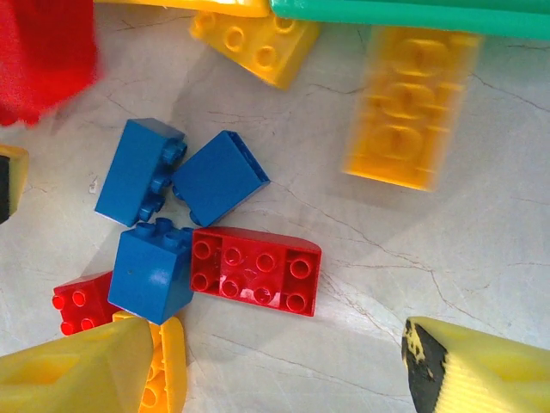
Distance from the end of the fingers to the yellow-orange lego at pixel (412,107), please. No need to be exact. Write numbers in words.
One hundred two millimetres.
